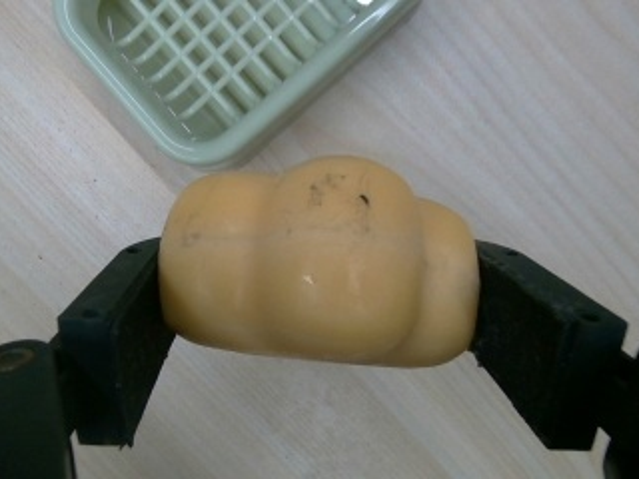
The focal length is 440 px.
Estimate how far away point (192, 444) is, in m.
0.195
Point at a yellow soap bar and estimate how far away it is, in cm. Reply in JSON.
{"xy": [320, 264], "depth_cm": 6.9}
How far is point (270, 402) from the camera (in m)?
0.191
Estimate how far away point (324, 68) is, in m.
0.143
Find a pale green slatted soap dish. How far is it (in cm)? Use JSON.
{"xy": [214, 64], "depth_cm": 16.8}
